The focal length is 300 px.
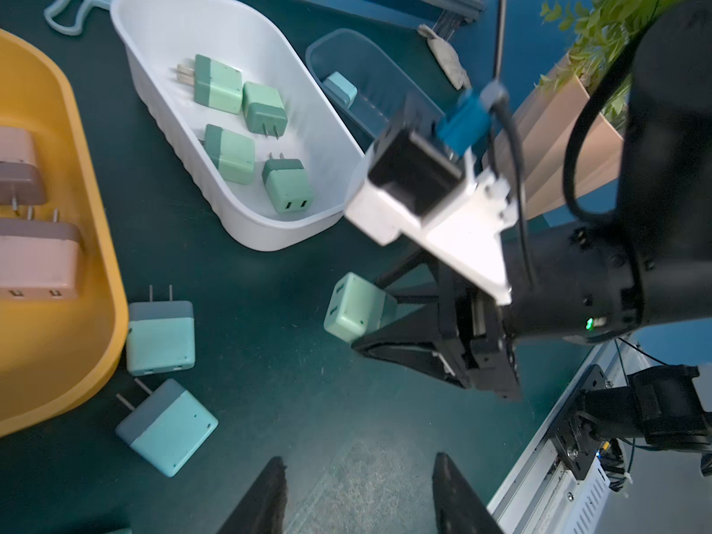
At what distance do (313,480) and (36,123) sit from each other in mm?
340

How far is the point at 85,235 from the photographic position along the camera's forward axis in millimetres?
228

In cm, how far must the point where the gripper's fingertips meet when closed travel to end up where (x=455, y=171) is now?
9.4

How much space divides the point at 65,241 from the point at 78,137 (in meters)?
0.063

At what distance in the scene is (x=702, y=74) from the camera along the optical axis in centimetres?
7.8

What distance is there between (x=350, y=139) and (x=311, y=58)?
112mm

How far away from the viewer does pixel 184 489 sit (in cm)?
19.7

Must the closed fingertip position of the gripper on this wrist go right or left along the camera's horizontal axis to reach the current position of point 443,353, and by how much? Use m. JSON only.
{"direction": "right", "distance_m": 0.044}

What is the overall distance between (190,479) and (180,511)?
0.018m

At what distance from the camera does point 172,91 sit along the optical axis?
1.032 feet

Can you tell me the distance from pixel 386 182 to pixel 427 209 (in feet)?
0.063

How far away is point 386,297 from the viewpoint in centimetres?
20.8

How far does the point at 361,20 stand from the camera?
0.560 m

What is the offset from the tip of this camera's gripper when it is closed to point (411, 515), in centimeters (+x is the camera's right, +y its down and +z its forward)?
(4.9, 15.4, 16.5)

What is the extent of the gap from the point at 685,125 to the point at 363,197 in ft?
0.306

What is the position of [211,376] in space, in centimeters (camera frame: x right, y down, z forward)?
(-11.2, 8.0, 23.1)

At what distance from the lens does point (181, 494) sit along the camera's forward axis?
0.639 feet

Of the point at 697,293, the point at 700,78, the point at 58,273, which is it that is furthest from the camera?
the point at 58,273

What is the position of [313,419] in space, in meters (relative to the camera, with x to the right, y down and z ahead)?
(-0.036, 0.123, 0.252)

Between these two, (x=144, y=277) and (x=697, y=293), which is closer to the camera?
(x=697, y=293)

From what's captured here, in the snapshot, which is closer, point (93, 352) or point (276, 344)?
point (93, 352)

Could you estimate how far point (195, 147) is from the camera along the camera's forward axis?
9.22 inches

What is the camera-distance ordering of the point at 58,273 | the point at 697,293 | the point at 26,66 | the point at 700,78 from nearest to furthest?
the point at 700,78 < the point at 697,293 < the point at 58,273 < the point at 26,66

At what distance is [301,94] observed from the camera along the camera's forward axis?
0.345 metres

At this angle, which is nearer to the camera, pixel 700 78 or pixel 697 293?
pixel 700 78

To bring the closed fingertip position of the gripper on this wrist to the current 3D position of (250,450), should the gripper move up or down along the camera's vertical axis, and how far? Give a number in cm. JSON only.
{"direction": "down", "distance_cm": 7.5}

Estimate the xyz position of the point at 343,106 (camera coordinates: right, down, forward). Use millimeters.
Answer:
(-14, -170, 352)
